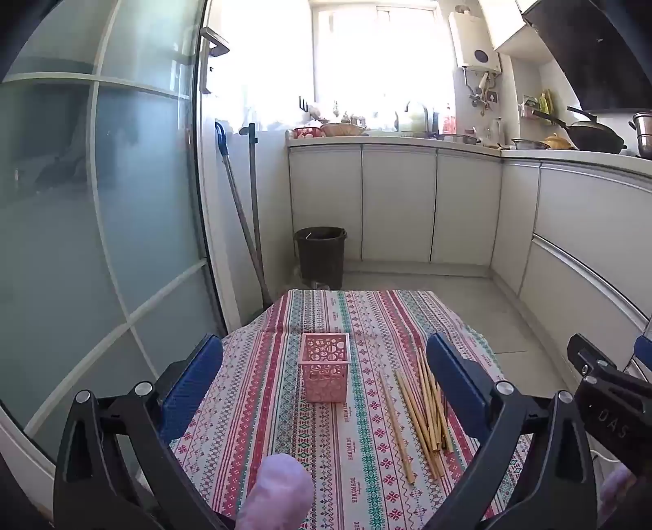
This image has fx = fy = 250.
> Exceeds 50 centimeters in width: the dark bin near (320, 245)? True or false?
False
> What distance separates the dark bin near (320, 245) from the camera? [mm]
Around 1145 millimeters
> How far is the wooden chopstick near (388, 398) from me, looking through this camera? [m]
Around 0.384 meters
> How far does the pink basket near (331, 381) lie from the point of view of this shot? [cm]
Around 36.0 centimeters
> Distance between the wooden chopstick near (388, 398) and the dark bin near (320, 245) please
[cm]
Around 83.8 centimeters
